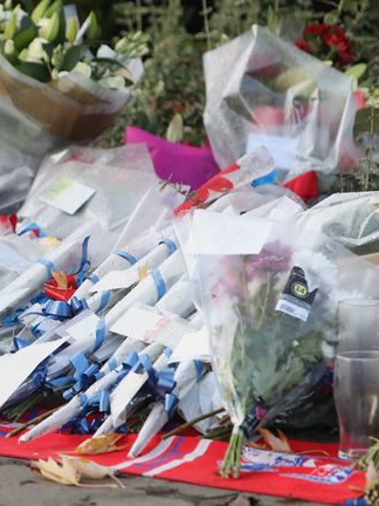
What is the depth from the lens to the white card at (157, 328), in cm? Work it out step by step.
Edges: (109, 330), (194, 327)
True span across the view ~ 22.2 cm
Span in pixels = sqrt((194 - 109)**2 + (330 - 327)**2) = 85 px
Focal length ~ 2370 px
Depth = focal length * true span / span in pixels = 2370 * 22.2 / 85 = 619.0 cm
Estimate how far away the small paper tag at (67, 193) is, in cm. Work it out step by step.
Edges: (48, 184), (84, 204)
True span across the view ~ 14.3 cm
Span in pixels = sqrt((84 - 48)**2 + (204 - 184)**2) = 41 px
Depth = focal length * true span / span in pixels = 2370 * 14.3 / 41 = 826.6 cm
